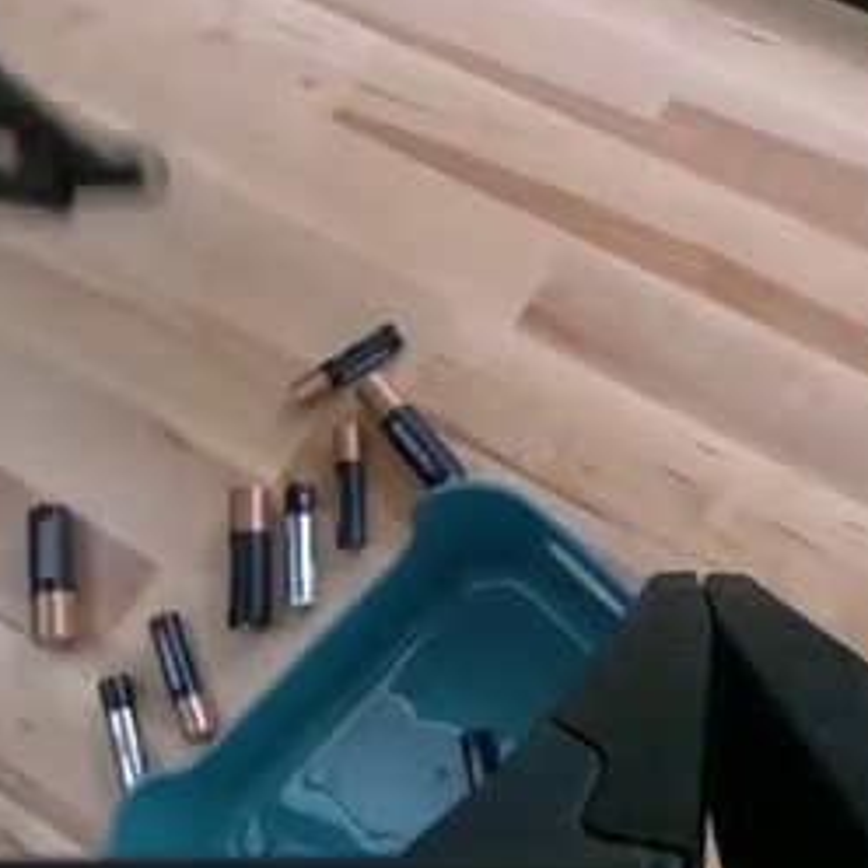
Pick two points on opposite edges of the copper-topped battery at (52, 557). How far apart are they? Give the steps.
True span ≈ 4.8 cm
Edge pixels: (52, 505), (52, 645)
Span in the image = 645 − 505 = 140 px
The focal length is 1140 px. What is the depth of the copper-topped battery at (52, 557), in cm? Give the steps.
Depth = focal length × true span / span in the image = 1140 × 4.8 / 140 = 39.1 cm
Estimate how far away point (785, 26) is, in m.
0.454
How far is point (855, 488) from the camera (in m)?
0.390
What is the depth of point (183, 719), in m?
0.374
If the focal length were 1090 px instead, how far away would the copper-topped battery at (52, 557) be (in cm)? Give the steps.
Depth = focal length × true span / span in the image = 1090 × 4.8 / 140 = 37.4 cm
